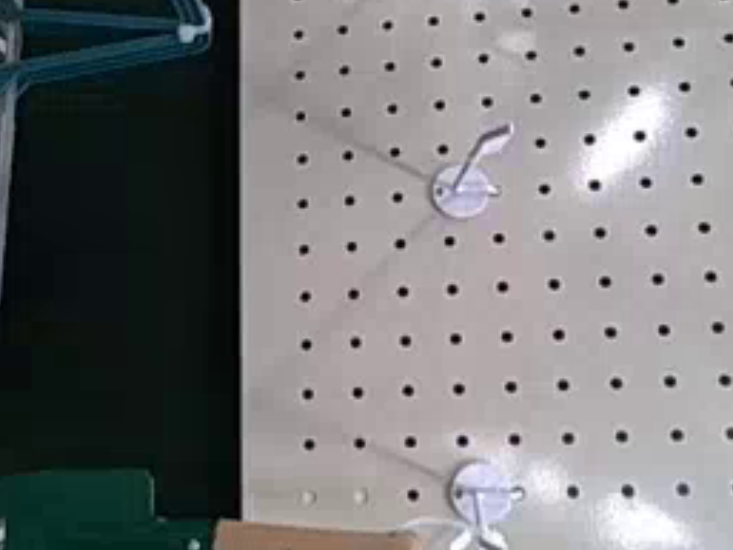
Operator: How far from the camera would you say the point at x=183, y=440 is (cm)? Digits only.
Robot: 36.2
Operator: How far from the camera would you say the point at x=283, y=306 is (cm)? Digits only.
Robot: 36.0
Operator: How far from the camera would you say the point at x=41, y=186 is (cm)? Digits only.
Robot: 39.8
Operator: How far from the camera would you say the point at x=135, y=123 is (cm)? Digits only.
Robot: 40.6
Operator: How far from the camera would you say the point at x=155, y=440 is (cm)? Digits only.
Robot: 36.3
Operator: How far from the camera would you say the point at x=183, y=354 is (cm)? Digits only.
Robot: 37.4
